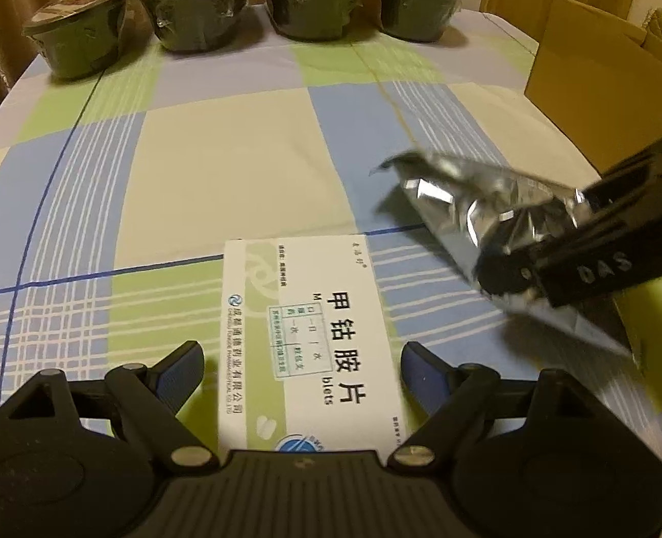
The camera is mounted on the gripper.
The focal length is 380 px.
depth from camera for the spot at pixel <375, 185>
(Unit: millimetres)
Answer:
~246 millimetres
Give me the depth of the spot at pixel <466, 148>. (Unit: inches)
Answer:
~11.0 inches
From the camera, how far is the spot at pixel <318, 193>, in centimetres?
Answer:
~23.8 centimetres
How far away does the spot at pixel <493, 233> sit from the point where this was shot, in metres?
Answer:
~0.172 metres
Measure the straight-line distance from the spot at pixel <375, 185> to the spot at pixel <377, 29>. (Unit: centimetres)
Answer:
~30.8 centimetres
